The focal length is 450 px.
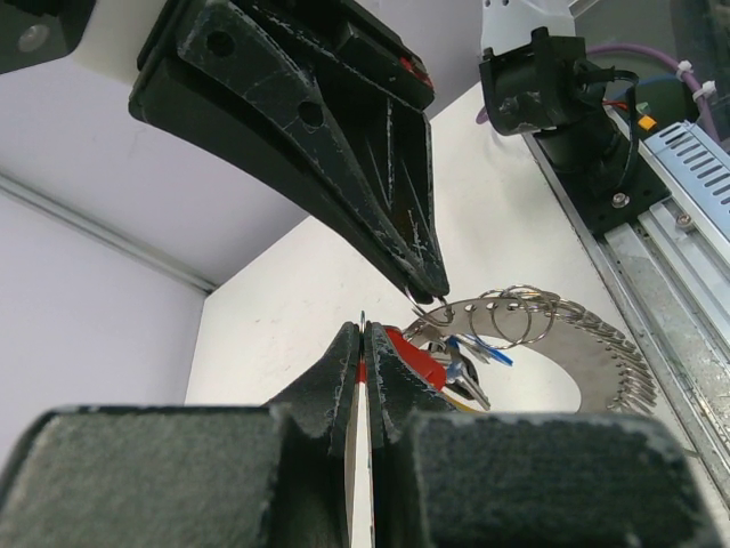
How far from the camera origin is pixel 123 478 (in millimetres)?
31

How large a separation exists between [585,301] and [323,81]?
1.048ft

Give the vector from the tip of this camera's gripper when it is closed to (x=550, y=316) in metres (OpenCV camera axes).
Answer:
(0.072, -0.003, 0.025)

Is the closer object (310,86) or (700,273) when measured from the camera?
(310,86)

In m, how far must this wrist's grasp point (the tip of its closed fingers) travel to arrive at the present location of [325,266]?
0.55

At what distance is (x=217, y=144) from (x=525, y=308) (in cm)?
12.8

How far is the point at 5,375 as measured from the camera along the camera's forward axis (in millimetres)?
645

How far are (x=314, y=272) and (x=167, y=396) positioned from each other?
0.38 meters

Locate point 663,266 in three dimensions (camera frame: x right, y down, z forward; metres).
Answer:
(0.242, -0.010, 0.359)

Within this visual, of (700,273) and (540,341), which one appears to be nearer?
(540,341)

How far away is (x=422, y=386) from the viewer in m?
0.09

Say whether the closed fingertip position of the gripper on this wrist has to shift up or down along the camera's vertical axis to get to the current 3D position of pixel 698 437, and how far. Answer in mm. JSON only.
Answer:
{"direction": "down", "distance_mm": 87}

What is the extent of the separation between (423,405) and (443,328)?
9.6cm

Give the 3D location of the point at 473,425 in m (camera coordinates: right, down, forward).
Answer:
(0.008, 0.011, 0.034)

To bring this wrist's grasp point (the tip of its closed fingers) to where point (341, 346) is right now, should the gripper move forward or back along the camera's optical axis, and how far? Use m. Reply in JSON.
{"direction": "back", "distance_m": 0.031}

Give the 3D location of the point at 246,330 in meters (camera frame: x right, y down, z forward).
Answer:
(-0.204, 0.089, 0.768)

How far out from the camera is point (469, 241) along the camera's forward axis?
0.51 m

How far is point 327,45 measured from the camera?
0.517ft

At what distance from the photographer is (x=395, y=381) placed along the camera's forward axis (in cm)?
9.3

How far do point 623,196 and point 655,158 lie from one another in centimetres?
5.5

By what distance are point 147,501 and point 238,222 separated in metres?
0.89

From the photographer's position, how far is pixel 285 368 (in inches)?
25.26

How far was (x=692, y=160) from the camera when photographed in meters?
0.38

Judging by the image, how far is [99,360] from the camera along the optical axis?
0.76 m

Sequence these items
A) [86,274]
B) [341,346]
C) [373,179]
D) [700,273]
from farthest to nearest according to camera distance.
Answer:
[86,274] → [700,273] → [373,179] → [341,346]

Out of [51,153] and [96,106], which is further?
[51,153]

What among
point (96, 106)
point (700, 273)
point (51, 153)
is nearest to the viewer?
point (700, 273)
